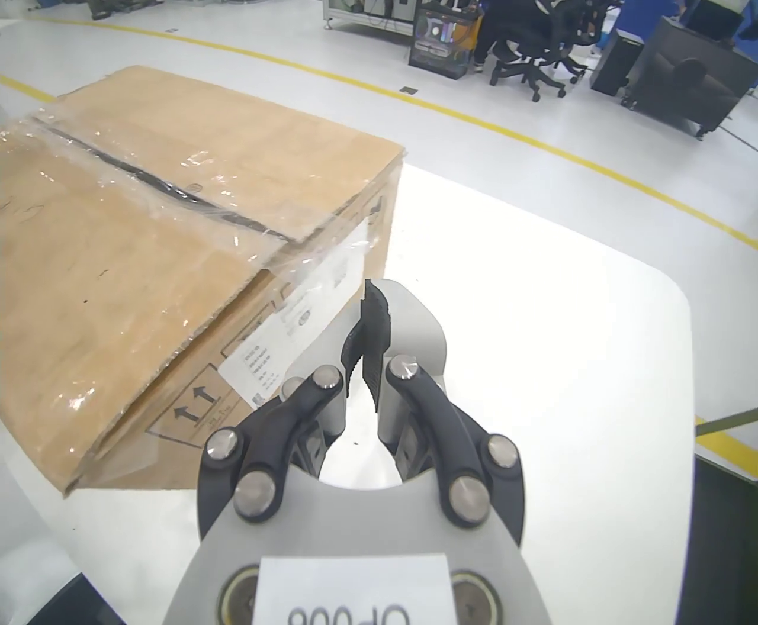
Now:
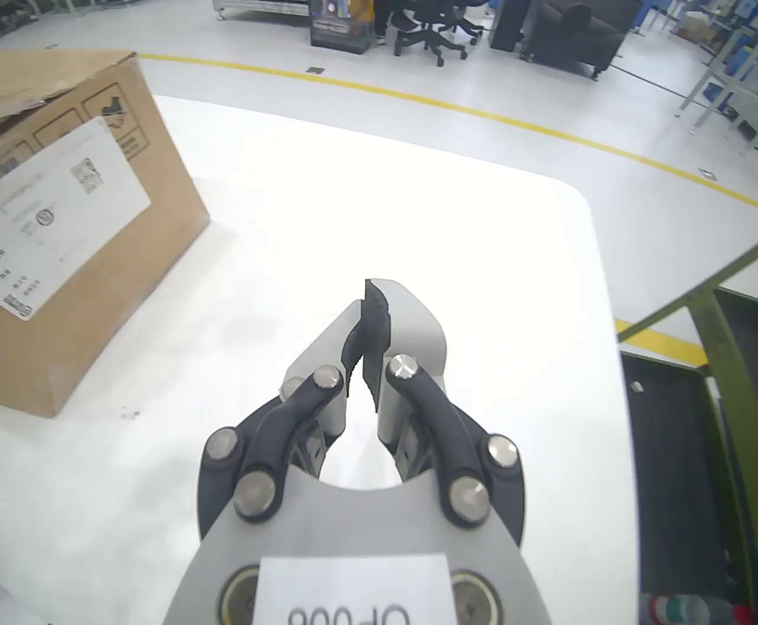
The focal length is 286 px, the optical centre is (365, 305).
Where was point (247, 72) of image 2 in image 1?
[344, 84]
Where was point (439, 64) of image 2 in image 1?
[535, 99]
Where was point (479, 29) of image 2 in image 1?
[582, 69]
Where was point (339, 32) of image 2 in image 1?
[438, 55]
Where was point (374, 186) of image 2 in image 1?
[468, 250]
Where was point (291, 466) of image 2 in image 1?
on the gripper
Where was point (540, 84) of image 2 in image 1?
[638, 134]
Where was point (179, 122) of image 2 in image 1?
hidden
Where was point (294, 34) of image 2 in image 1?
[393, 51]
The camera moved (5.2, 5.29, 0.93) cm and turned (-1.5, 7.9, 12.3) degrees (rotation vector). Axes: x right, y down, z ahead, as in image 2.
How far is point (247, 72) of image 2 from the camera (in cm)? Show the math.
Match in image 1: (344, 84)
Lens distortion: too large to triangulate
Depth by eye ≈ 193.9 cm
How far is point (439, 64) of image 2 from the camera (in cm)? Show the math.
Match in image 1: (535, 99)
Lens distortion: too large to triangulate
Depth by eye ≈ 213.4 cm
